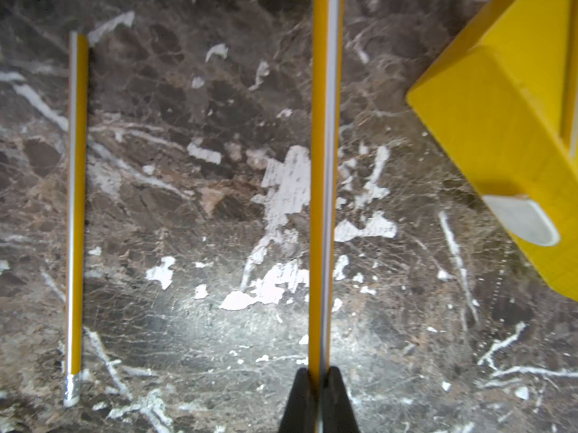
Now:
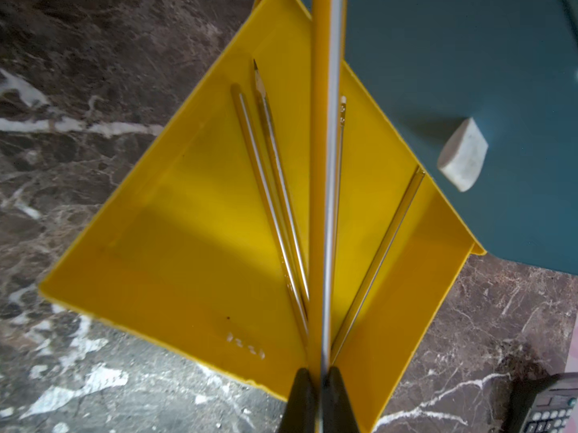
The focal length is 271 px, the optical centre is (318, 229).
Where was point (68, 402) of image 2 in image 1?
[352, 238]
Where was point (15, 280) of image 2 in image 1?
[342, 117]
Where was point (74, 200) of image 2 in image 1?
[393, 51]
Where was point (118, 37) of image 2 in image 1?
out of view
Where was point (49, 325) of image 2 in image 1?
[355, 164]
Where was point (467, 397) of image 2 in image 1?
out of view
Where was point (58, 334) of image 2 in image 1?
[359, 175]
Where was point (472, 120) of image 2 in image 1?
out of view
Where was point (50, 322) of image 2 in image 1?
[356, 162]
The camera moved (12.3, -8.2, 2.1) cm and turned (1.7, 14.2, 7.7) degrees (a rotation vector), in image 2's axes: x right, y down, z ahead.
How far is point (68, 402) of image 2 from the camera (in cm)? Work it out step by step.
In image 1: (352, 238)
Lens distortion: small, but non-square pixels can throw off triangulation
Depth by eye ≈ 15.4 cm
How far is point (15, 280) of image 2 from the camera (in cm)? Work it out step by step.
In image 1: (342, 117)
Lens distortion: small, but non-square pixels can throw off triangulation
Depth by eye ≈ 14.0 cm
